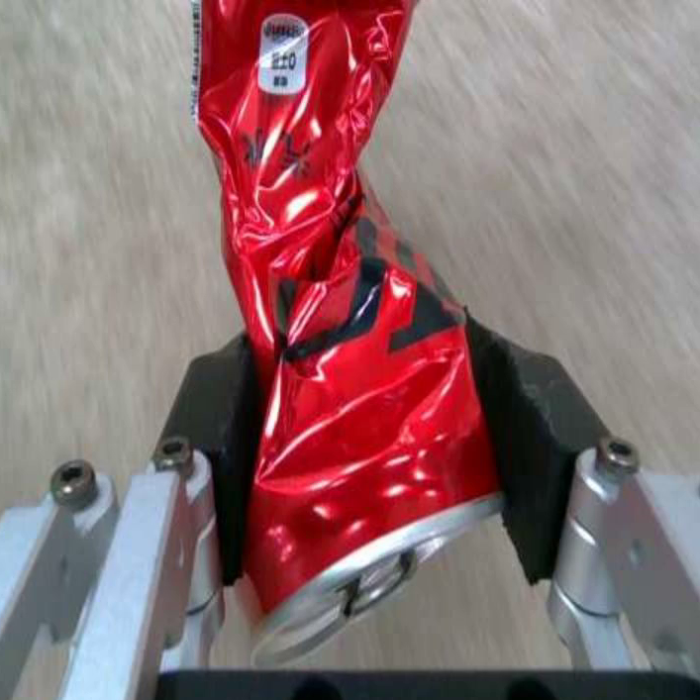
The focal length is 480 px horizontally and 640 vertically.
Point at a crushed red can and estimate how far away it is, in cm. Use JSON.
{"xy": [376, 468], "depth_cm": 9.1}
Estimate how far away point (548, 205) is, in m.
0.185
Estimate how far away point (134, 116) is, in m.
0.188
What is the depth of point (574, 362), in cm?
17.3
